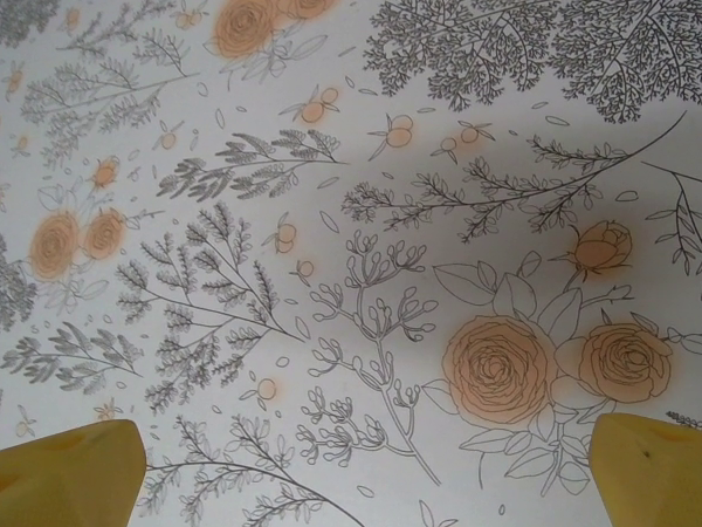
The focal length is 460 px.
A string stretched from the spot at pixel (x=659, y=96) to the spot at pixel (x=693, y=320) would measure eight centimetres.
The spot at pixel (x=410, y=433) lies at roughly seventeen centimetres from the camera.
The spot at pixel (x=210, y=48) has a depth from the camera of twenty-six centimetres.
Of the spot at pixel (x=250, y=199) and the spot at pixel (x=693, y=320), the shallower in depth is the spot at pixel (x=693, y=320).
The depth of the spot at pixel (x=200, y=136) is twenty-four centimetres.
